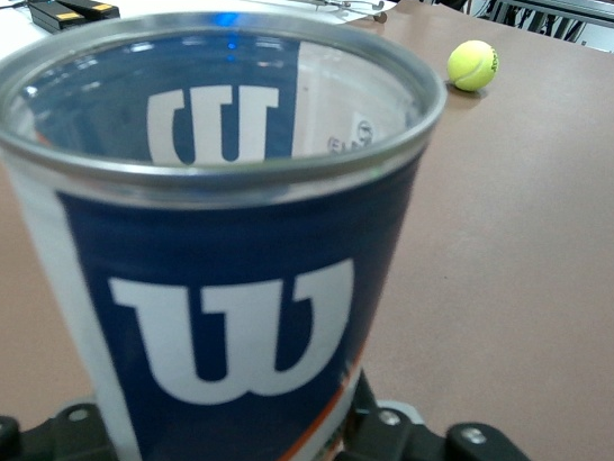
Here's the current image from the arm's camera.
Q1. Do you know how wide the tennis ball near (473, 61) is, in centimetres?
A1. Just about 6.8 centimetres.

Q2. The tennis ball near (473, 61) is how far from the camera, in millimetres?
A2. Close to 615 millimetres.

